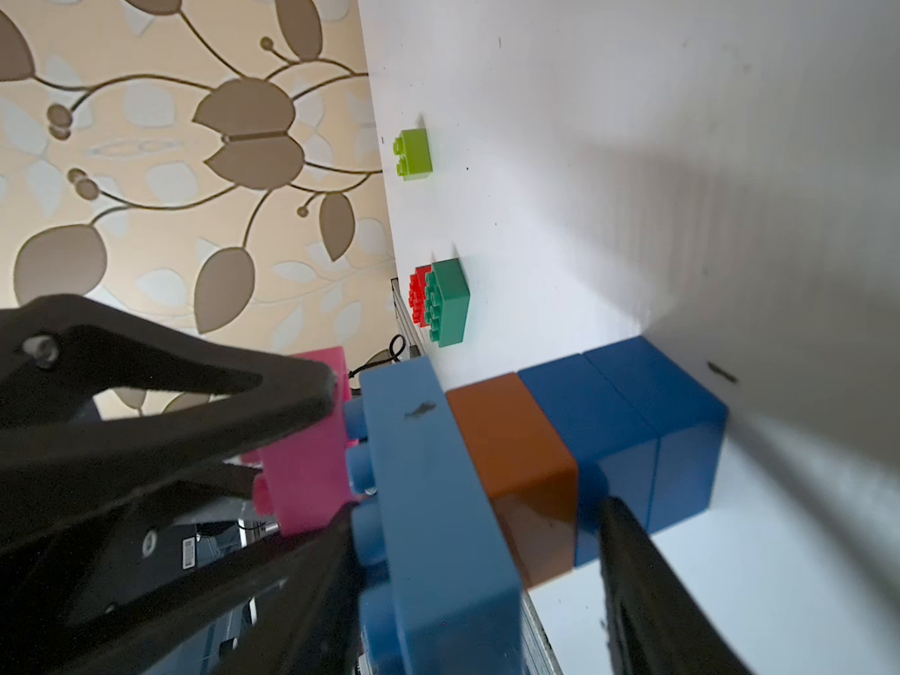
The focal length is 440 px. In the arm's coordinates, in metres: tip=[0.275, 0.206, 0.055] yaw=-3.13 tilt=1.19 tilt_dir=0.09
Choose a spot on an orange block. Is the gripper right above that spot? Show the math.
Orange block: at (526, 464)
Spot straight below the gripper: (677, 450)
Gap right in the image ≈ 0.005 m (as if seen from straight overhead; perspective puts the point's pixel left of the landing spot)
Gap up in the image ≈ 0.024 m (as if seen from straight overhead; perspective puts the point's pixel below the landing spot)
Image right, in the arm's axes = (cos(yaw), sin(yaw)) = (cos(-3.13), sin(-3.13)) = (-1.000, -0.012)
Image up, in the arm's axes = (-sin(yaw), cos(yaw)) = (0.012, -1.000)
Move = gap right × image right + gap up × image up = 0.005 × (-1.000, -0.012) + 0.024 × (0.012, -1.000) = (-0.005, -0.024) m
New position = tip + move = (0.275, 0.206) + (-0.005, -0.024) = (0.270, 0.182) m
Distance to move = √((-0.005)² + (-0.024)²) = 0.025 m
Lined up (within 0.02 m)? 0.025 ≥ 0.02, so no
